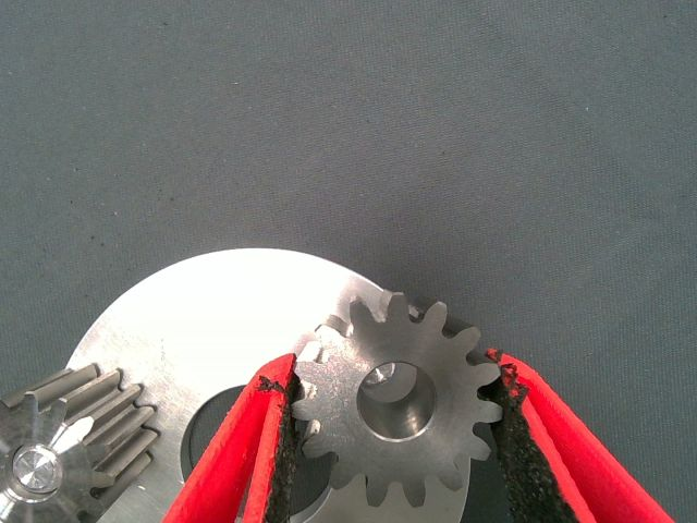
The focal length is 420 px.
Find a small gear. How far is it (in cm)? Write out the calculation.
Position in the image: (403, 435)
Endpoints: (396, 293), (396, 482)
Apparent span = 482 − 293 = 189 px
Actual span ≈ 3.7 cm
Depth = focal length × actual span ÷ apparent span = 420 × 3.7 ÷ 189 = 8.2 cm
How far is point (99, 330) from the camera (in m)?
0.132
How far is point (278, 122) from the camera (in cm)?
13.6
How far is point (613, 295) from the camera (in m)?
0.141
